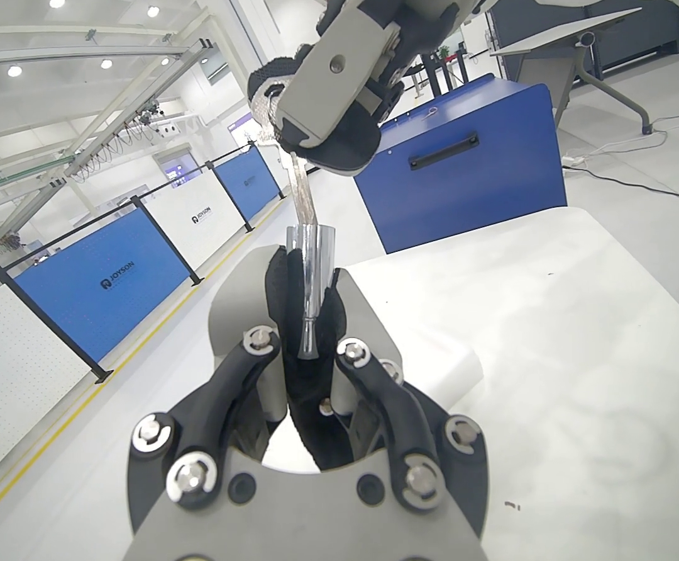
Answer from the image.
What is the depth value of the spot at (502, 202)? 0.68 metres.
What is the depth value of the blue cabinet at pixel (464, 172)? 0.66 metres.
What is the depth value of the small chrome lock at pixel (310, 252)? 0.12 metres.
